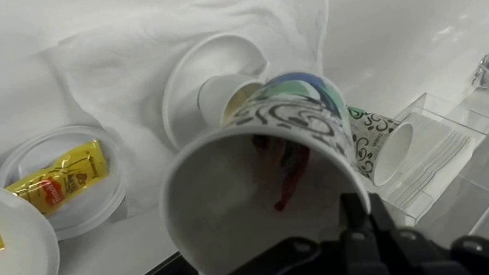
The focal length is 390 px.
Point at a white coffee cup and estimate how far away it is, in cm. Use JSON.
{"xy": [227, 89], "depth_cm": 32.9}
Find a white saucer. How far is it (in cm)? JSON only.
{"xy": [225, 55], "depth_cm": 35.0}
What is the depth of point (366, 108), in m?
0.62
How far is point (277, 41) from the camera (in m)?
0.40
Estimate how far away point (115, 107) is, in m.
0.30
